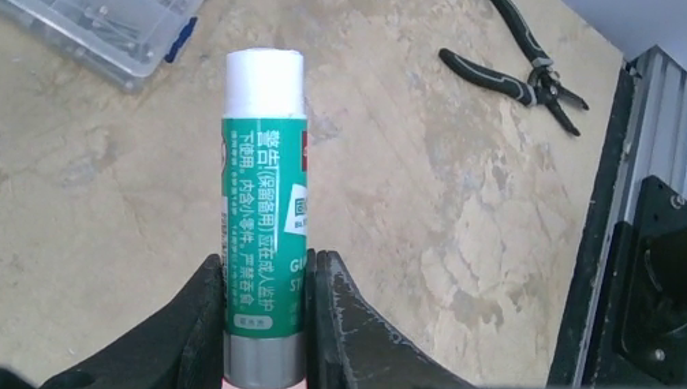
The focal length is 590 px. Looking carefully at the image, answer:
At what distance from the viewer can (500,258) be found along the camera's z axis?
1.574ft

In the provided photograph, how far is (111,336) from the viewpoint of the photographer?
321 mm

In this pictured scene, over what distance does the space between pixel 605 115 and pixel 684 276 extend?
0.188 metres

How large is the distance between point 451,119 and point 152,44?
266 mm

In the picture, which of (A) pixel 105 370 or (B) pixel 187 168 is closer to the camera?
(A) pixel 105 370

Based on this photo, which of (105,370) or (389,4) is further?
(389,4)

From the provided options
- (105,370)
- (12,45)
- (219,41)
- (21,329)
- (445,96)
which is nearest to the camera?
(105,370)

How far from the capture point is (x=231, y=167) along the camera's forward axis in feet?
0.411

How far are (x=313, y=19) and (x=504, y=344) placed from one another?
0.969 feet

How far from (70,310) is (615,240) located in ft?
1.514

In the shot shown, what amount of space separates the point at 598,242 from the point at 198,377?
0.533 m

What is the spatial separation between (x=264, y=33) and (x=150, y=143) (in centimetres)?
13.5

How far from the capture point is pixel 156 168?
1.205ft

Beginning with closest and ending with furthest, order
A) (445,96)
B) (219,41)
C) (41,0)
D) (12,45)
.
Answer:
(41,0) < (12,45) < (219,41) < (445,96)

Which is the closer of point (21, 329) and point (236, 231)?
point (236, 231)

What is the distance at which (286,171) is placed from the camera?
0.125 meters

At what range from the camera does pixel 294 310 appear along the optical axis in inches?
5.08

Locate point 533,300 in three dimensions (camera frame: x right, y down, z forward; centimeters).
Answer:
(15.0, 8.4, 48.0)

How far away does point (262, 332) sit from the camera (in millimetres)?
127

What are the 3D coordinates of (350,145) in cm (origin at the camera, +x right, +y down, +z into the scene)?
(0.4, -3.8, 44.8)

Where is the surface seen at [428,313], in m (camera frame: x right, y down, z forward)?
(0.059, 0.084, 0.427)

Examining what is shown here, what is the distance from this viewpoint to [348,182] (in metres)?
0.435

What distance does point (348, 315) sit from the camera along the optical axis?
3.98 inches
